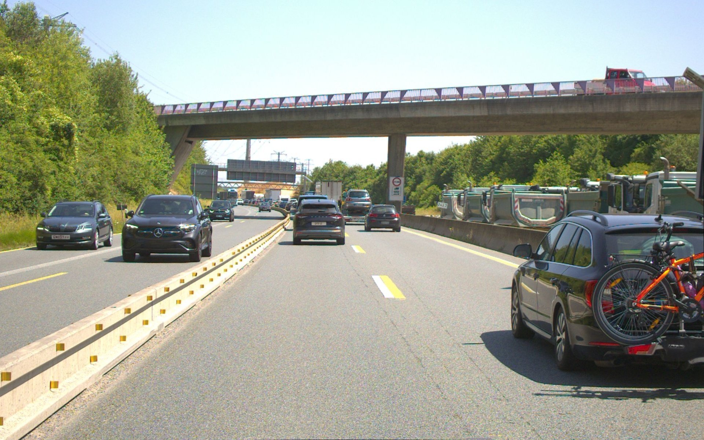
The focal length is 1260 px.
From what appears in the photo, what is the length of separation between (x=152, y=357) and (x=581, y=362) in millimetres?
4078

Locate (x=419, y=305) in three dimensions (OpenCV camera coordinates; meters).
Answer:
(1.02, 1.31, 18.48)

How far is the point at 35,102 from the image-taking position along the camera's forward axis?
5815 centimetres

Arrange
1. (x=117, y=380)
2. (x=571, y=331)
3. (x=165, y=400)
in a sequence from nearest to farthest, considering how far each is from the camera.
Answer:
(x=165, y=400), (x=117, y=380), (x=571, y=331)

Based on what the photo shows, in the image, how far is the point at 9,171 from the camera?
48268 millimetres

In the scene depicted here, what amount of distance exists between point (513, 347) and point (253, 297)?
22.6 feet

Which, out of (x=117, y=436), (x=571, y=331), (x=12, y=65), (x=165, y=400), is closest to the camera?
(x=117, y=436)

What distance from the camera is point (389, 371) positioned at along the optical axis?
11.2m

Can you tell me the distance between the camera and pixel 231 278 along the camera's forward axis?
22466 mm

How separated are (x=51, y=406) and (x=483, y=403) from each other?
3239mm

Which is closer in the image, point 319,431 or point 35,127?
point 319,431

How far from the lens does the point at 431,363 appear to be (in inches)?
469

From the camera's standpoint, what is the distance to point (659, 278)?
959cm

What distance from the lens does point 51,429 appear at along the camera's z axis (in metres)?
8.23

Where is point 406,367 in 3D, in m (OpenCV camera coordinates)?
(0.52, 1.39, 11.54)

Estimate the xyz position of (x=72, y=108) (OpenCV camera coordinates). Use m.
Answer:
(-14.96, -5.73, 67.77)

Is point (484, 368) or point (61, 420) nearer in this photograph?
point (61, 420)

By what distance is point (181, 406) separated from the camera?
9303 mm

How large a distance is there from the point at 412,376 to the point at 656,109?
71261 millimetres

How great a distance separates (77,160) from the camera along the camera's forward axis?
5903 centimetres

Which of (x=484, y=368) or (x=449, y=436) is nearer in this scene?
(x=449, y=436)

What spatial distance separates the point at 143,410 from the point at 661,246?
4154mm

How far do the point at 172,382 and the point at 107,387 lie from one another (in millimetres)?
627
